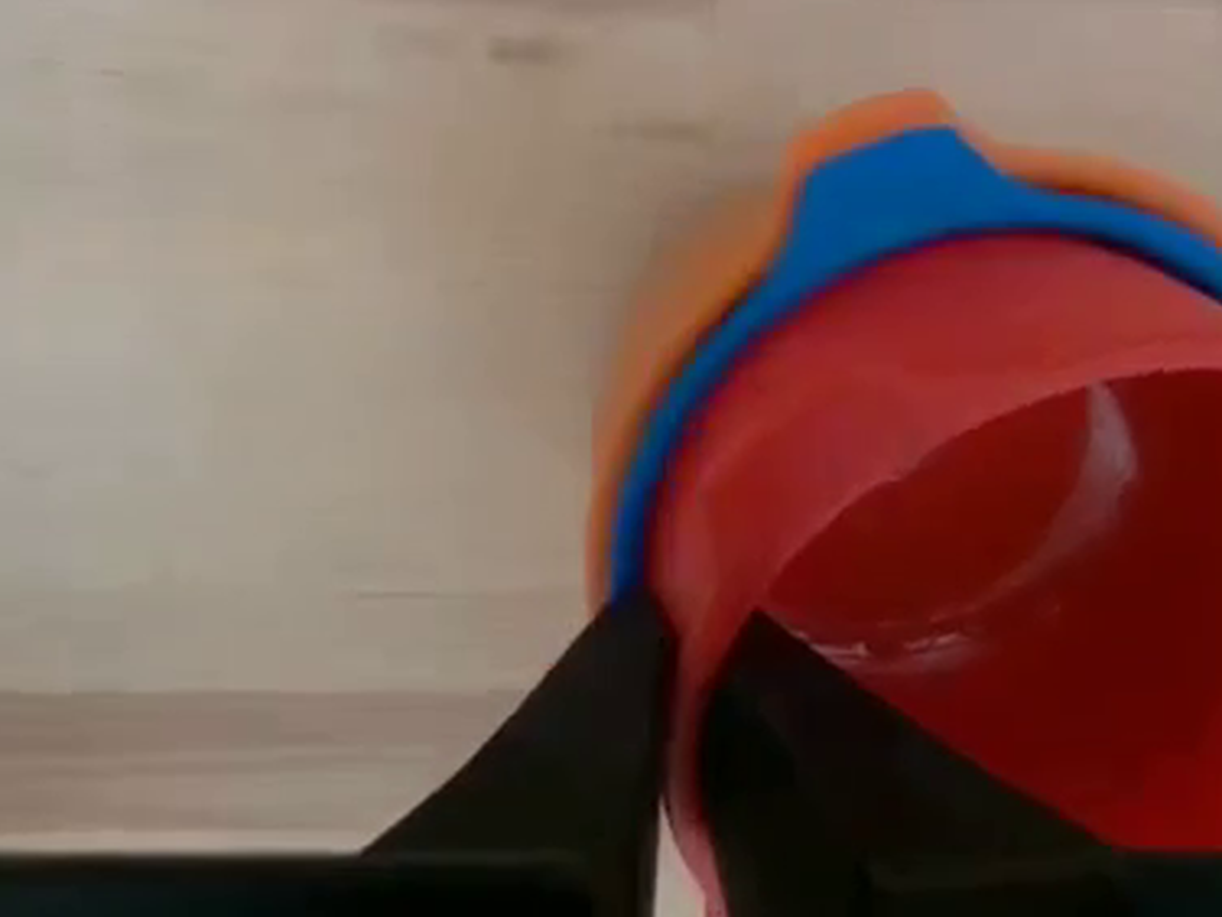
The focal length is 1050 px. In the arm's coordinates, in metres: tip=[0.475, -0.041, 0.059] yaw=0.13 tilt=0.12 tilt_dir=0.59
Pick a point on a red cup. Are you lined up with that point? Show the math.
Red cup: at (1116, 518)
Going straight down, the gripper lands at: (618, 463)
Error right in the picture ~ 0.062 m
Error up in the picture ~ 0.000 m
Picture right, in the arm's axes = (cos(yaw), sin(yaw)) = (cos(0.13), sin(0.13)) = (0.992, 0.130)
Picture up, in the arm's axes = (-sin(yaw), cos(yaw)) = (-0.130, 0.992)
Move = error right * picture right + error up * picture up = 0.062 * (0.992, 0.130) + 0.000 * (-0.130, 0.992) = (0.062, 0.008) m
New position = tip + move = (0.475, -0.041) + (0.062, 0.008) = (0.537, -0.033) m
Distance to move = sqrt(0.062**2 + 0.008**2) = 0.063 m
Lined up (within 0.02 m)? 0.063 >= 0.02, so no
